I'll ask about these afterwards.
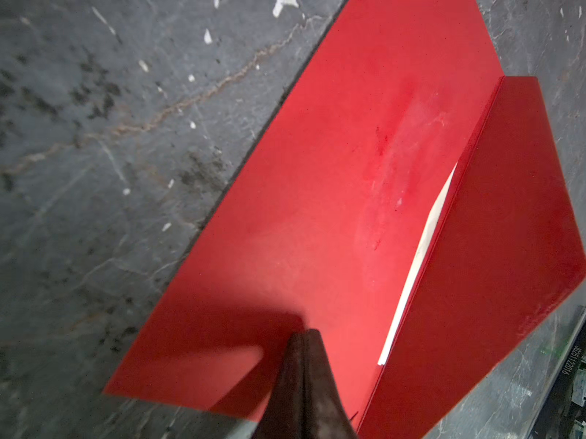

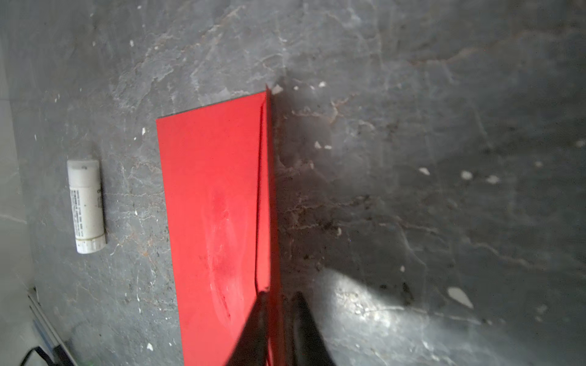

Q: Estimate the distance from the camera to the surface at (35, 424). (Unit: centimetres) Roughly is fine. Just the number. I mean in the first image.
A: 7
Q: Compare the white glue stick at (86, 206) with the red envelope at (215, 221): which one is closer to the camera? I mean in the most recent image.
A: red envelope
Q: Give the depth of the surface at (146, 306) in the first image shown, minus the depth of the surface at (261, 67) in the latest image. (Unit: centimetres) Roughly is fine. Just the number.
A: -4
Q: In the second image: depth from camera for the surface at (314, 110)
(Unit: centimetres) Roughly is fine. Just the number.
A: 10
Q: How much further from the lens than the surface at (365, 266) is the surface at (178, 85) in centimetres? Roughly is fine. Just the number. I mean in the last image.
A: 5
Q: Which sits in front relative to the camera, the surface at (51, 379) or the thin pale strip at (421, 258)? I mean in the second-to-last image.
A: surface at (51, 379)
